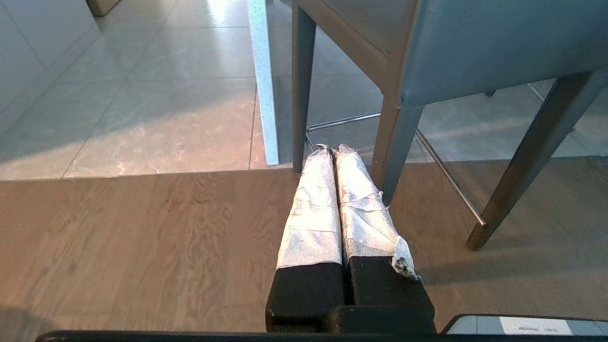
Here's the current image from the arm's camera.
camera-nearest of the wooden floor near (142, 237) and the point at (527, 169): point at (527, 169)
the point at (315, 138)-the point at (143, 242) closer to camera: point at (143, 242)
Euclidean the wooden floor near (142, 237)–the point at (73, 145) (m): 0.528
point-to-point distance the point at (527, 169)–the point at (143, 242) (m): 0.913
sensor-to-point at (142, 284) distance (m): 0.746
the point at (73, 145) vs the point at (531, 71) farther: point at (73, 145)
